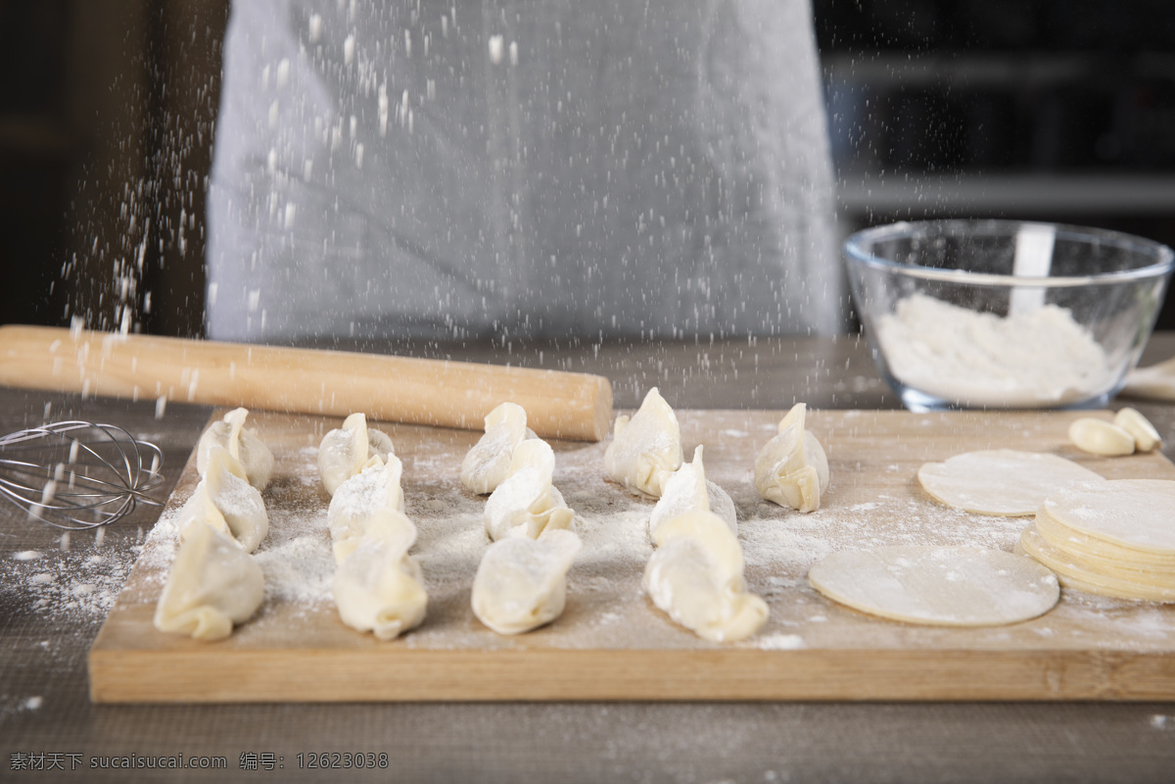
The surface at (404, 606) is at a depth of 552mm.
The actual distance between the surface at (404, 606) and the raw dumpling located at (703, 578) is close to 108mm.
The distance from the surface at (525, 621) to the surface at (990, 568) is 187mm.
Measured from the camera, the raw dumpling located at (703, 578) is 570mm away.
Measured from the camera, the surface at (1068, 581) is 601mm away.
